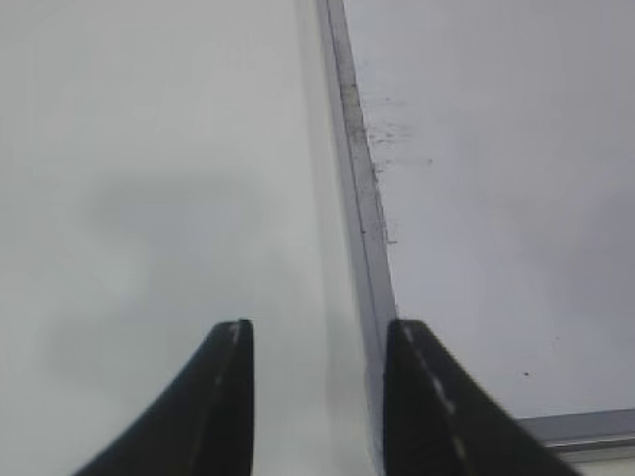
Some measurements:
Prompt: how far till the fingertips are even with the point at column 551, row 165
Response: About 26.9 centimetres

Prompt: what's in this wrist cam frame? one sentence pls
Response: Two dark gripper fingers reach in from the bottom edge over pale, flat surfaces, with a grey strip running down between them and some dark scuff marks beside it.

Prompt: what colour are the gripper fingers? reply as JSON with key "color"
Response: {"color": "black"}

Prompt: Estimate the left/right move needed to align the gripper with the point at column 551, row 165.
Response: Right by 13.0 centimetres

